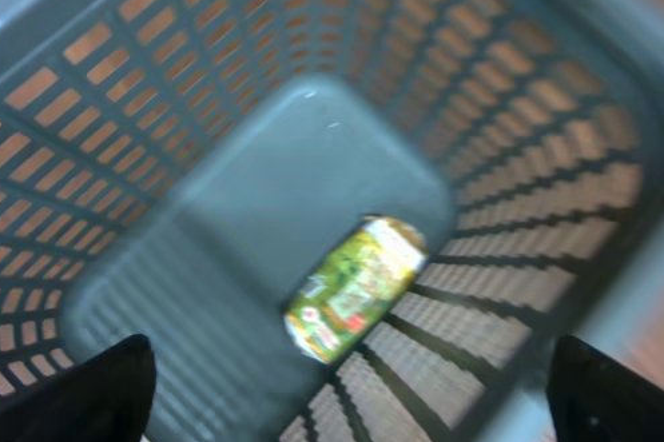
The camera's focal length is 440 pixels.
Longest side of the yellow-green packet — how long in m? 0.152
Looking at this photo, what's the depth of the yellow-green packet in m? 0.401
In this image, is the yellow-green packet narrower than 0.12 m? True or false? true
